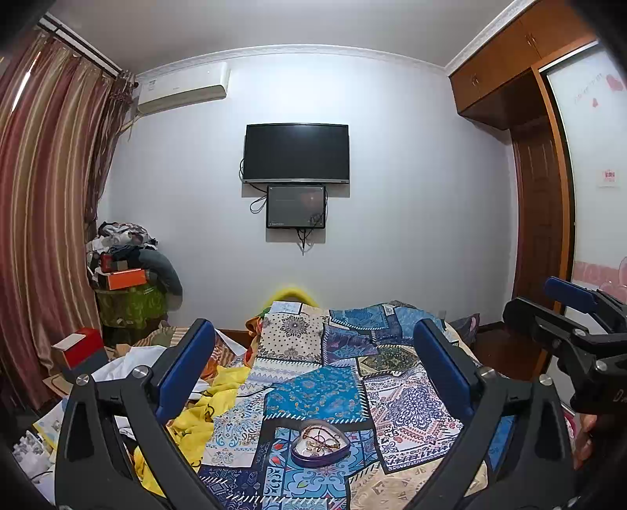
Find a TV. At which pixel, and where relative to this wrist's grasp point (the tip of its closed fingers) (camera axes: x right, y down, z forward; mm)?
(297,153), offset (-117, -719, 1427)

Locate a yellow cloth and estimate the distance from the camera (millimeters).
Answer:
(204,416), 463 millimeters

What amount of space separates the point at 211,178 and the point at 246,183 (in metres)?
0.292

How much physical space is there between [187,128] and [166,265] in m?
1.094

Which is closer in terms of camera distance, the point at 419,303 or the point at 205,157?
the point at 205,157

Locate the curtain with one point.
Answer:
[43, 220]

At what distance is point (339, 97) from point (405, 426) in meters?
1.994

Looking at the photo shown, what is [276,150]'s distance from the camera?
1548 mm

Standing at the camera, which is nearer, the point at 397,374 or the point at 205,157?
the point at 397,374

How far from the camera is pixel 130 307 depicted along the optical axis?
3.928 feet

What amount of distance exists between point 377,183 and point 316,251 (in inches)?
26.40

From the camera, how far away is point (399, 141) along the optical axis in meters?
1.661

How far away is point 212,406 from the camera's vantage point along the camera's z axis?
0.480 meters

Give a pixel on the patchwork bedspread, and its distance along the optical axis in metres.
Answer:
(318,392), 0.494 metres

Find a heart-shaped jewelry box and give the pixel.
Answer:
[319, 442]

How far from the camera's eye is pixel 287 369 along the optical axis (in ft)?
2.327

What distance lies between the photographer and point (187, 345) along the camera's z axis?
0.305 ft

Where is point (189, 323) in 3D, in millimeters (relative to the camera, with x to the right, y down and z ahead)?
(-1015, 571, 1706)

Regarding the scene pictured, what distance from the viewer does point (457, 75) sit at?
146.7 cm

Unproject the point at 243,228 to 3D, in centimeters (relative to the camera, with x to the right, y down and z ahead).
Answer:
(-50.2, -17.7, 166.6)

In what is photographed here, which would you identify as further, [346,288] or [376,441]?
[346,288]

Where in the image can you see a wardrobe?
(545, 204)

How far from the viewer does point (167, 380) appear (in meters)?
0.072
